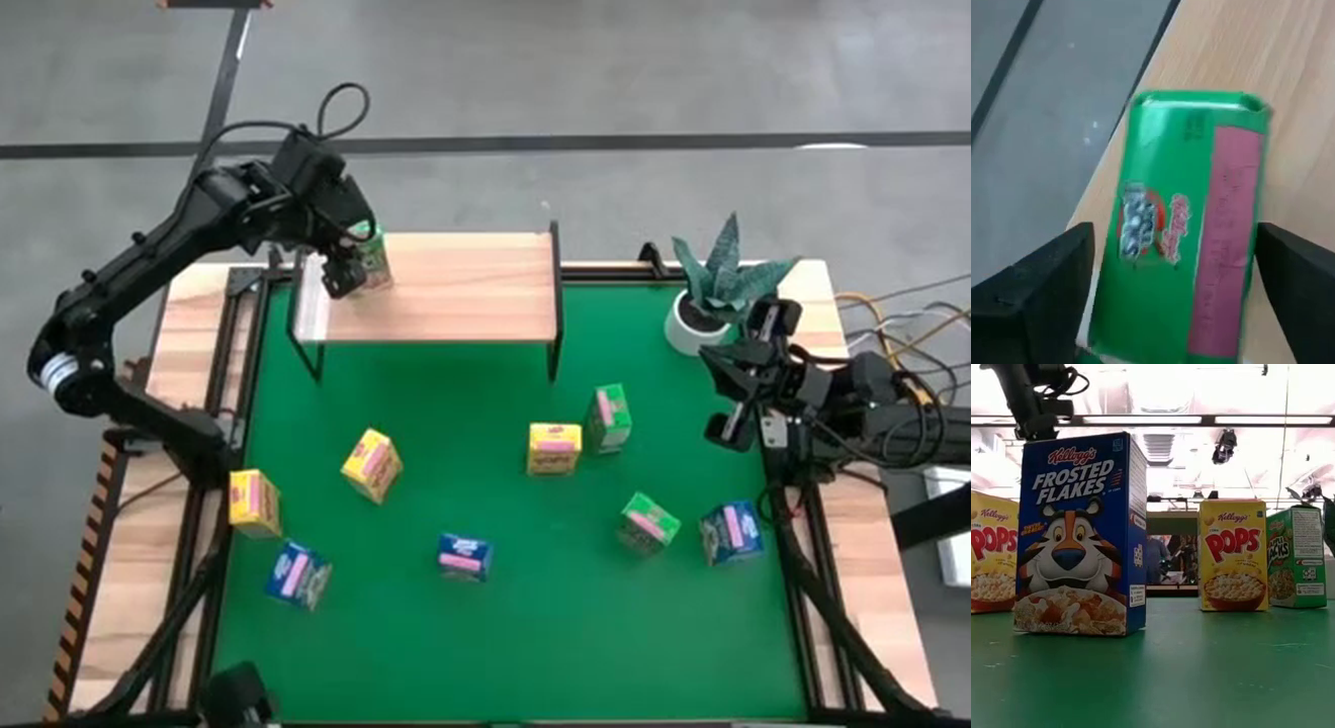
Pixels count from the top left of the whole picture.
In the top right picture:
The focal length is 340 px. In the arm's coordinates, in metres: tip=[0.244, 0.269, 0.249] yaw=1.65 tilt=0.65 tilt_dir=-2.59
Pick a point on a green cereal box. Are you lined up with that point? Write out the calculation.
Green cereal box: at (1191, 262)
Spot straight below the gripper: (1176, 237)
Error right in the picture ≈ 0.008 m
Error up in the picture ≈ -0.007 m
Picture right, in the arm's axes = (cos(yaw), sin(yaw)) = (cos(1.65), sin(1.65)) = (-0.079, 0.997)
Picture up, in the arm's axes = (-sin(yaw), cos(yaw)) = (-0.997, -0.079)
Move = error right × picture right + error up × picture up = 0.008 × (-0.079, 0.997) + (-0.007) × (-0.997, -0.079) = (0.006, 0.009) m
New position = tip + move = (0.244, 0.269) + (0.006, 0.009) = (0.250, 0.278) m
Length of the move = √(0.006² + 0.009²) = 0.011 m
Lined up (within 0.02 m)? 0.011 < 0.02, so yes
